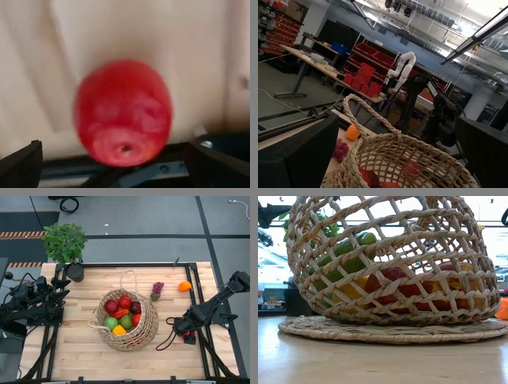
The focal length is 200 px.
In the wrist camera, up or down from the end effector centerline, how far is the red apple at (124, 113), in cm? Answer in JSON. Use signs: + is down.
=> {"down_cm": -1.1}
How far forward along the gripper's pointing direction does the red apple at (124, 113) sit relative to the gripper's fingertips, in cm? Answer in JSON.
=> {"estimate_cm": 2.4}
